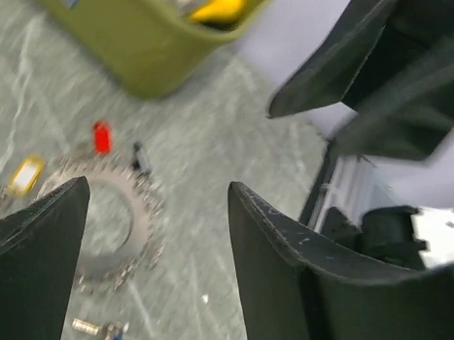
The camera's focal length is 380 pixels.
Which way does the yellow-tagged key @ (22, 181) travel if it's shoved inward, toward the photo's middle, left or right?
Right.
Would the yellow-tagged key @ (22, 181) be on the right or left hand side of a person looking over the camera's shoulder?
Left.
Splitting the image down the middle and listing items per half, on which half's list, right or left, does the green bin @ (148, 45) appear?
Left.
